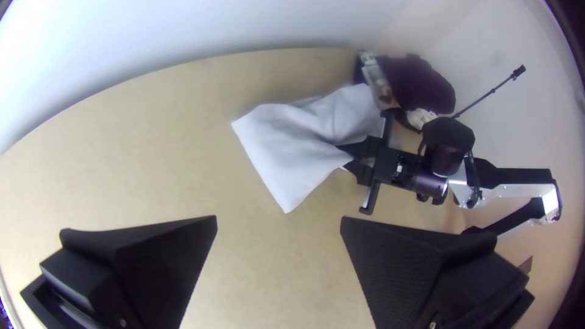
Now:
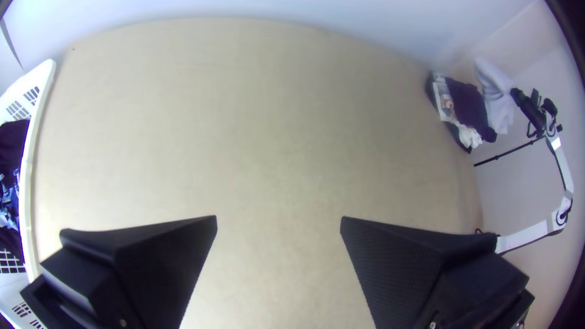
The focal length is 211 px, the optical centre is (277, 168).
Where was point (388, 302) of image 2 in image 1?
on the gripper
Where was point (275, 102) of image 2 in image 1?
[147, 195]
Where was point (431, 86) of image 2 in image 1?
[360, 71]
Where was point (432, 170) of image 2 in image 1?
hidden
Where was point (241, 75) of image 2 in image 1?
[109, 173]
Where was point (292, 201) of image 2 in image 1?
[195, 301]
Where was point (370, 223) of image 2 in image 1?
on the gripper
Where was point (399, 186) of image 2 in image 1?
[329, 231]
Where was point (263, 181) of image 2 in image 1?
hidden
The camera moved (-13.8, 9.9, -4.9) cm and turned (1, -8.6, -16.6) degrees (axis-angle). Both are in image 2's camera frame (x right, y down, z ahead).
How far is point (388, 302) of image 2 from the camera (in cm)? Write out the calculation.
In image 1: it moves with the camera, so can't triangulate
Depth by eye ≈ 6.1 cm
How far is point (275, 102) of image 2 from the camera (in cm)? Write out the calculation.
In image 1: (147, 195)
Lens distortion: too large to triangulate
Depth by eye ≈ 31.7 cm
